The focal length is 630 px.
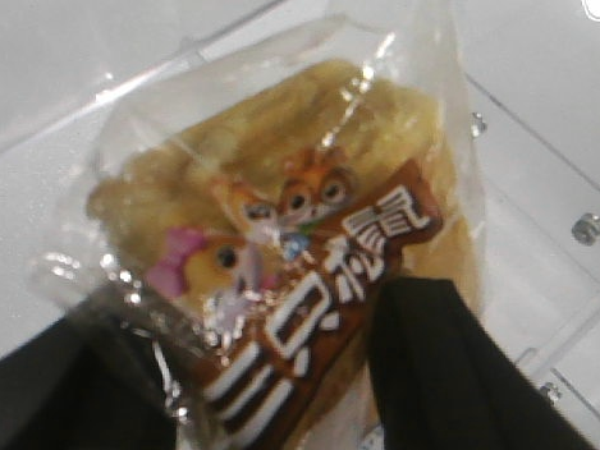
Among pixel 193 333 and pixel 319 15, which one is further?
pixel 319 15

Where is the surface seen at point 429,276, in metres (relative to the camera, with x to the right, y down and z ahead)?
(0.024, 0.010, 0.118)

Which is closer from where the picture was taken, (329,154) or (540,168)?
(329,154)

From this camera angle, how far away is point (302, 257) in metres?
0.102

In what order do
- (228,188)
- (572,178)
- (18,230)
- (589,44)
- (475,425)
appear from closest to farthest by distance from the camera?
(475,425) < (228,188) < (18,230) < (572,178) < (589,44)

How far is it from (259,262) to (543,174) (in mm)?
261

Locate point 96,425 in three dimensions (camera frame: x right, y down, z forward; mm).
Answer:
(-27, 26, 85)

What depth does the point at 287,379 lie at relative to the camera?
0.096 meters

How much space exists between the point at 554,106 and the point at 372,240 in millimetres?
274

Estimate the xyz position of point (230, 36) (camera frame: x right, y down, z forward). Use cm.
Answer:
(-4.0, -10.8, 35.3)

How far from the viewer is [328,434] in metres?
0.111

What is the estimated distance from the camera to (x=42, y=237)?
28.9cm

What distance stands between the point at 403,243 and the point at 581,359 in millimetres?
208

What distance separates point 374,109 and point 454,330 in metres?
0.043

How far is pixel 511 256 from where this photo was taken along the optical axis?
0.992 ft

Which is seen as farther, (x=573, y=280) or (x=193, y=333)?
(x=573, y=280)

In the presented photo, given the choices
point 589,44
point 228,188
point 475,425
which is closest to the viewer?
point 475,425

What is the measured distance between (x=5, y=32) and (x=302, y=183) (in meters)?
0.304

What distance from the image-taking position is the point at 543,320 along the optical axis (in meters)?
0.290

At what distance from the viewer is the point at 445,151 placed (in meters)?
0.124

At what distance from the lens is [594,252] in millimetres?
306

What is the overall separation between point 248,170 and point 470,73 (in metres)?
0.275

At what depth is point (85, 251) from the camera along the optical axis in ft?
0.307
